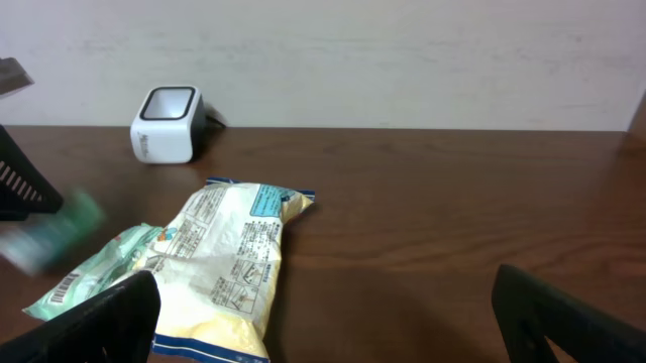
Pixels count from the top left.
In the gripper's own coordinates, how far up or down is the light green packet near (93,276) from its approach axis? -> Down 10.5 cm.
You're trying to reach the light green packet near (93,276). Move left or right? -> Left.
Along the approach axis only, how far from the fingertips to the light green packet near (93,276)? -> ~12.9 cm.
